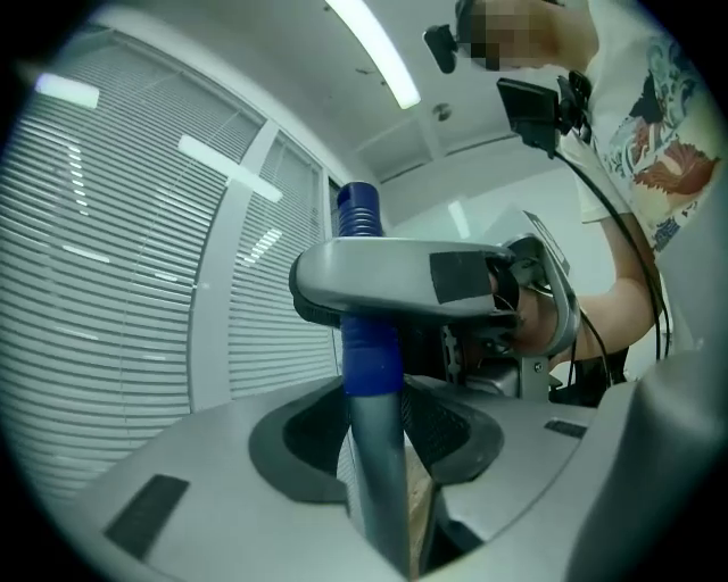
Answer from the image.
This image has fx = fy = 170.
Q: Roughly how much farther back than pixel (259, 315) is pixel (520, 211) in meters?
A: ~0.88 meters
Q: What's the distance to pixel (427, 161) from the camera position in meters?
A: ~2.20 meters
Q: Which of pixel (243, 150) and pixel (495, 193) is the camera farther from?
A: Pixel (495, 193)
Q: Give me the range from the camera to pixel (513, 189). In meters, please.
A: ~1.42 meters
